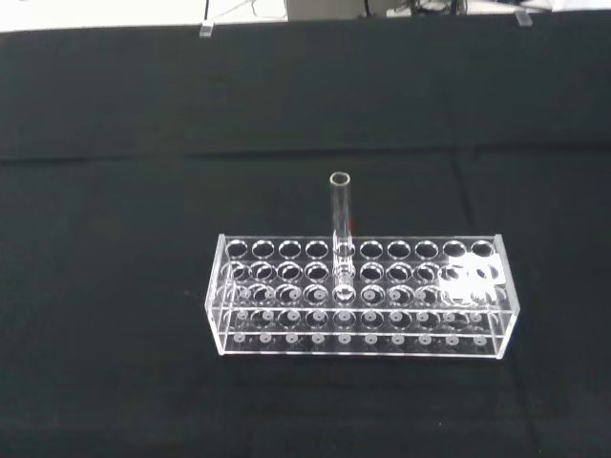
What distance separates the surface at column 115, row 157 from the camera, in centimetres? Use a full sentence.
The z-distance from the camera to the surface at column 115, row 157 is 72.0 cm.
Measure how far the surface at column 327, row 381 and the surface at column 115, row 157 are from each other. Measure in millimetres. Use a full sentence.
A straight line from the surface at column 327, row 381 to the surface at column 115, row 157 would be 402 mm long.
